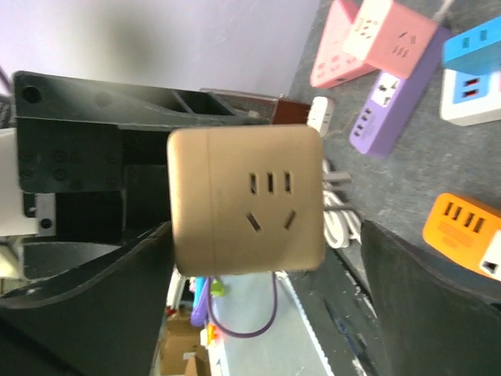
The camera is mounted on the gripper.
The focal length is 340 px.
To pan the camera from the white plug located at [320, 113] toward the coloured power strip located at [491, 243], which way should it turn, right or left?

right

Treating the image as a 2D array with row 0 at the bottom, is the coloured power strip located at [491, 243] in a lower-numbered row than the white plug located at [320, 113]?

yes

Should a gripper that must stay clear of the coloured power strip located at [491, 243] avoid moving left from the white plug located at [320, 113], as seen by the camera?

no

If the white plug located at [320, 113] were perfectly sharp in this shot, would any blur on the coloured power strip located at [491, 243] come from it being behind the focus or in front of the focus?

in front of the focus

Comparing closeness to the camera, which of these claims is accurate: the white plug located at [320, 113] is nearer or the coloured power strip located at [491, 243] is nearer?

the coloured power strip is nearer

